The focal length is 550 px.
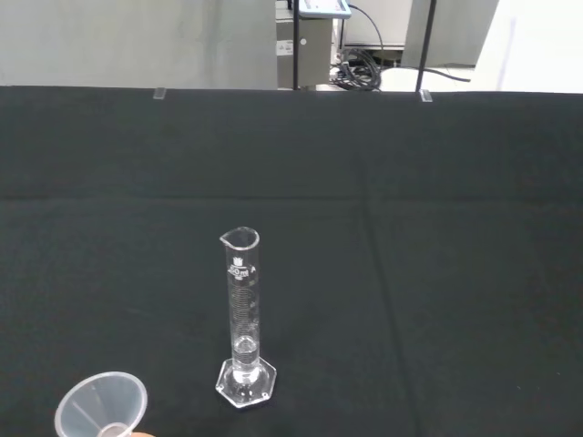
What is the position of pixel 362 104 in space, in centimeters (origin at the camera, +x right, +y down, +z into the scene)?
(12.5, -21.2, 102.2)

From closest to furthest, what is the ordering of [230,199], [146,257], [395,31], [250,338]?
[250,338]
[146,257]
[230,199]
[395,31]

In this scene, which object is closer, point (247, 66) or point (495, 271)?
point (495, 271)

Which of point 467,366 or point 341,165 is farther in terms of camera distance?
point 341,165

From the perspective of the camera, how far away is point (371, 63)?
2.56 meters

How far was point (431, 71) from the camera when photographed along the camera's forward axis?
224.6 centimetres

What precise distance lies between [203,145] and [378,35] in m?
1.96

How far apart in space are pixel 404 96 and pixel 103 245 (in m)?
0.62

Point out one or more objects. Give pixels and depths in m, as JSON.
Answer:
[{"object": "graduated cylinder", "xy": [242, 313], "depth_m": 0.486}, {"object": "funnel", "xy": [100, 406], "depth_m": 0.419}]

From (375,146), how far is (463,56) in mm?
1556

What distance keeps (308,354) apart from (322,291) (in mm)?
93

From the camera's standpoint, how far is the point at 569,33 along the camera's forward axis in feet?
4.54

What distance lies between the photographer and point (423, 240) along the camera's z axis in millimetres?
741

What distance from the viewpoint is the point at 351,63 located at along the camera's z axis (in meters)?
2.64

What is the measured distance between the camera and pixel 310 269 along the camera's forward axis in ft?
2.28

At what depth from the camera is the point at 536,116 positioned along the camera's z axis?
1007mm

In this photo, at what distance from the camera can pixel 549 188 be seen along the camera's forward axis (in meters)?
0.84

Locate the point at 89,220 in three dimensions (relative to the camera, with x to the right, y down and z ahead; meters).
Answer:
(-0.272, 0.002, 0.747)
